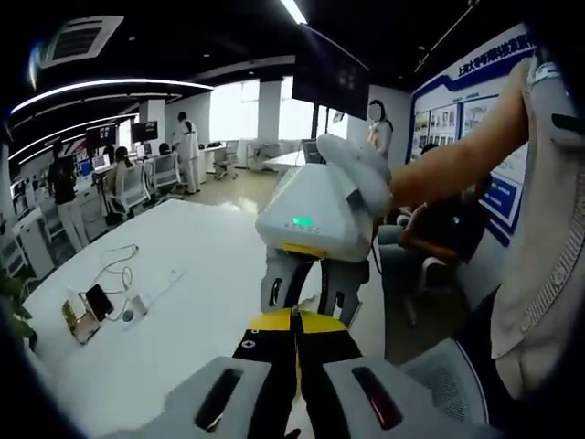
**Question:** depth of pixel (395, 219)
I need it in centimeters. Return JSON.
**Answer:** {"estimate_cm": 156.4}

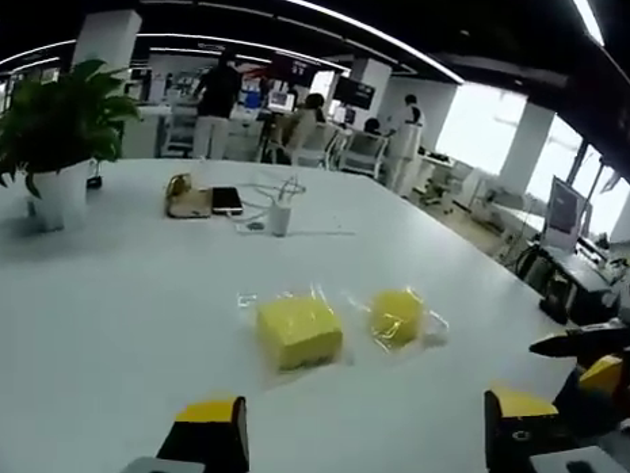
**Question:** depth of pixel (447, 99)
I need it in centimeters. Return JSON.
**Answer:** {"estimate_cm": 519.6}

